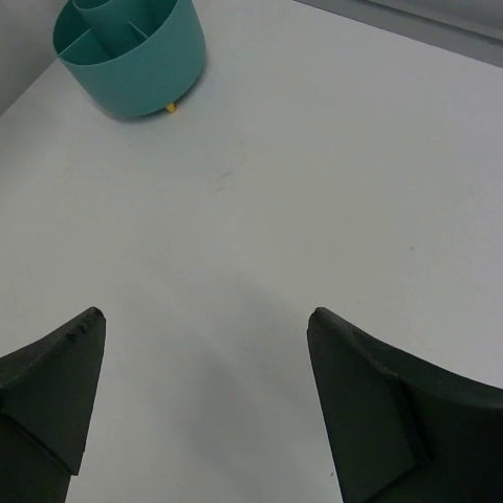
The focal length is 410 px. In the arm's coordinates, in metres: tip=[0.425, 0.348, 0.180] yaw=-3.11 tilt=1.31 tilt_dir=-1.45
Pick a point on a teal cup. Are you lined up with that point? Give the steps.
Teal cup: at (135, 52)
Spot straight below the gripper: (288, 388)
Gap right in the image ≈ -0.095 m
Gap up in the image ≈ 0.283 m
Image right, in the arm's axes = (cos(yaw), sin(yaw)) = (cos(-3.11), sin(-3.11)) = (-1.000, -0.032)
Image up, in the arm's axes = (-sin(yaw), cos(yaw)) = (0.032, -1.000)
Move = gap right × image right + gap up × image up = -0.095 × (-1.000, -0.032) + 0.283 × (0.032, -1.000) = (0.104, -0.280) m
Target = tip + move = (0.425, 0.348) + (0.104, -0.280) = (0.529, 0.068) m
Distance to move = √(0.104² + (-0.280)²) = 0.299 m
Lined up (within 0.02 m)? 0.299 ≥ 0.02, so no
